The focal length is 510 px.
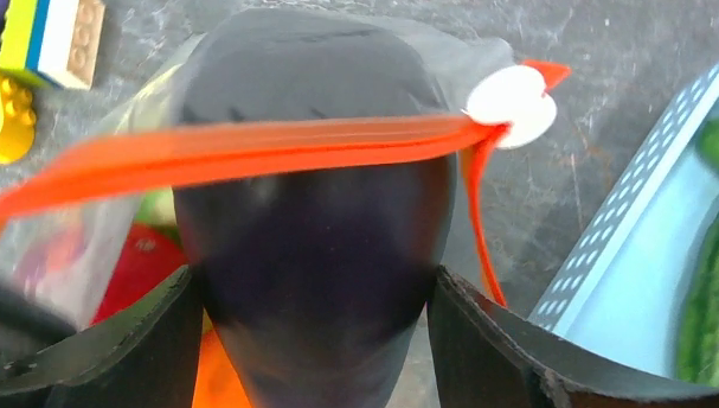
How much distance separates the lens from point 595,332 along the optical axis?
0.308m

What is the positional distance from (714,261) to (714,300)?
0.022 m

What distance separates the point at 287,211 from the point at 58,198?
0.136 ft

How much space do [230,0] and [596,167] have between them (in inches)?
10.48

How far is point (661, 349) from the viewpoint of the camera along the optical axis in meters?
0.305

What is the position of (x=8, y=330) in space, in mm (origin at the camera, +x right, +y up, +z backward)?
(-59, -21, -81)

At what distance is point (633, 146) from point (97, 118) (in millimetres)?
351

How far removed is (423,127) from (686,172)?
285mm

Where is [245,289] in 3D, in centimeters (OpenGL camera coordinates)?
(-2.6, -2.0, -11.4)

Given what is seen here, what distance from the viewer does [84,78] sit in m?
0.336

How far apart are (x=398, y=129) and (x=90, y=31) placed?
1.052 feet

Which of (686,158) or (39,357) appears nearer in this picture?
(39,357)

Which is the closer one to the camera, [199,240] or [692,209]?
[199,240]

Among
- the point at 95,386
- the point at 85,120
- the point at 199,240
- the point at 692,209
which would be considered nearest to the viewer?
the point at 95,386

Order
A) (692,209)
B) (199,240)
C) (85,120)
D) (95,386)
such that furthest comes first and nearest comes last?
(85,120) → (692,209) → (199,240) → (95,386)

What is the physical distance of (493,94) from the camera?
11.0cm

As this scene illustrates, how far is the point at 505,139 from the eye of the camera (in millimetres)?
115

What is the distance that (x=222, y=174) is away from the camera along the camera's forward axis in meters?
0.089

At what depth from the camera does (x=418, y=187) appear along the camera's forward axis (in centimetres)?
11.1

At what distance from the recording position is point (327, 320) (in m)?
0.117

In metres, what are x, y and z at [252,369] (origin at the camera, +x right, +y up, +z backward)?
(-0.029, -0.044, -0.134)

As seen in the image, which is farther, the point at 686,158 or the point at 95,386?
the point at 686,158

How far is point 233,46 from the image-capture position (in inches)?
4.49
